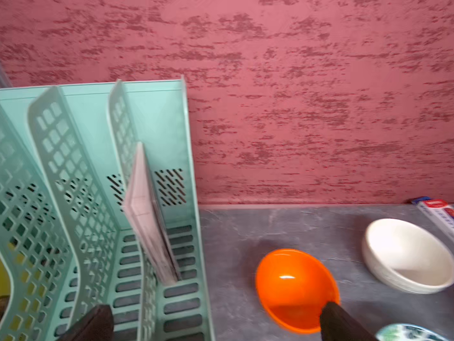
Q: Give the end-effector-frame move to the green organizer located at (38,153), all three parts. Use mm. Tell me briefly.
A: Should be 188 mm left, 17 mm up and 161 mm forward.
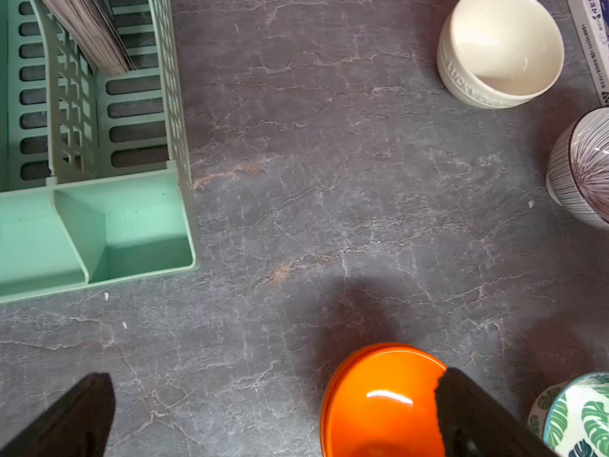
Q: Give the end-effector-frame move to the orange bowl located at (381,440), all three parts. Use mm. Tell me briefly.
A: Should be 88 mm right, 200 mm down and 96 mm forward.
